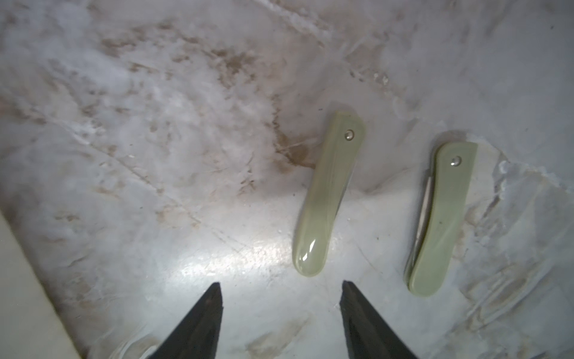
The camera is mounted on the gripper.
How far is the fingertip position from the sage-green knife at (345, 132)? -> 8.5 cm
